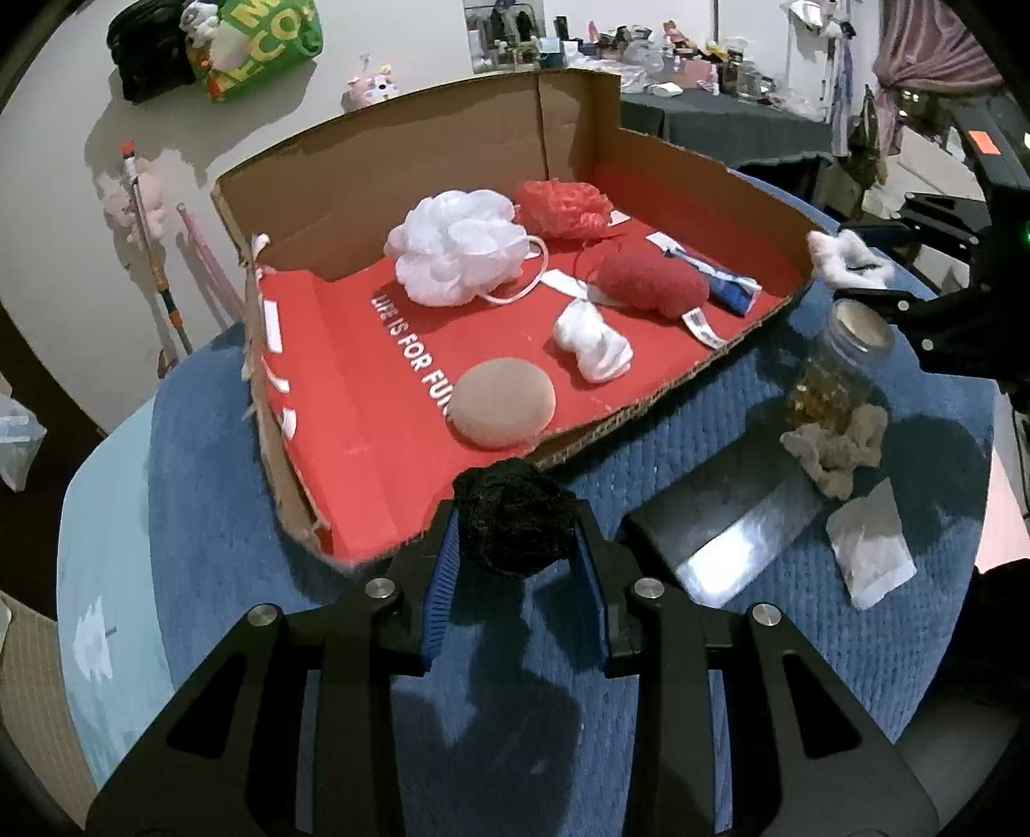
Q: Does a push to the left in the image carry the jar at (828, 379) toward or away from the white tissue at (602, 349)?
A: Toward.
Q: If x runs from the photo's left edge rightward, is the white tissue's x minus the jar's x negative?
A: Yes.
